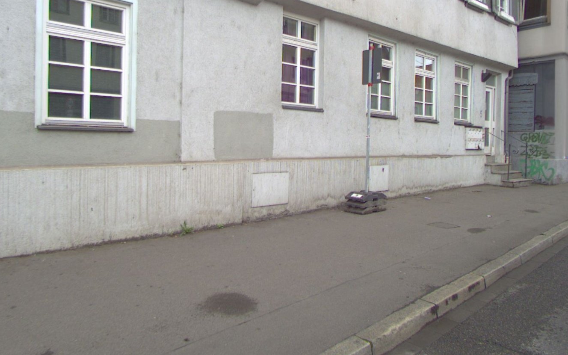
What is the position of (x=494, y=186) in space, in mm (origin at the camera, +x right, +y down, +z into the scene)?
(5721, 213, 12215)

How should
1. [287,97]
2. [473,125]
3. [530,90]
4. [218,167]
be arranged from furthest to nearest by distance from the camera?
1. [530,90]
2. [473,125]
3. [287,97]
4. [218,167]

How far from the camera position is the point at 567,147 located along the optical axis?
1419 centimetres

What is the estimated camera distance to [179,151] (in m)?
5.91

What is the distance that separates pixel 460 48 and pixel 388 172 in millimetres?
4411

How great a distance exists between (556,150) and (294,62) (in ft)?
34.6

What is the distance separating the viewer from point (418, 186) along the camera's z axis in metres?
10.4

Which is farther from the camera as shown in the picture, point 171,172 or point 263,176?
point 263,176

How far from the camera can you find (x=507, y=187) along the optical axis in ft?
40.2

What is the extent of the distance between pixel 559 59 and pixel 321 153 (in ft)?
33.3

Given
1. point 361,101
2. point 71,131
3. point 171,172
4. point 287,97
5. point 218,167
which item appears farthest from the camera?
point 361,101

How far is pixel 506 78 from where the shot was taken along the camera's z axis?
13.9 m

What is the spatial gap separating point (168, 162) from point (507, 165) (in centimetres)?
1155

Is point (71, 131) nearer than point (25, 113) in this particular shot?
No

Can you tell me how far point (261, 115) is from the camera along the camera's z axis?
6905mm

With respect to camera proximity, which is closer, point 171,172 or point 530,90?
point 171,172

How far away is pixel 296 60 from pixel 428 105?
486cm

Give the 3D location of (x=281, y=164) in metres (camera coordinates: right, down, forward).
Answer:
(-0.05, -0.22, 7.17)

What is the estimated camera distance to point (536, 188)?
12.1 m

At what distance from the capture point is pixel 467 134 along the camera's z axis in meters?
12.3

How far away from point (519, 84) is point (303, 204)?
35.9ft

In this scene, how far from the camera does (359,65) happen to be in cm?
870

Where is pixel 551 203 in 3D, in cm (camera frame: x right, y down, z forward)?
(568, 51, 965)
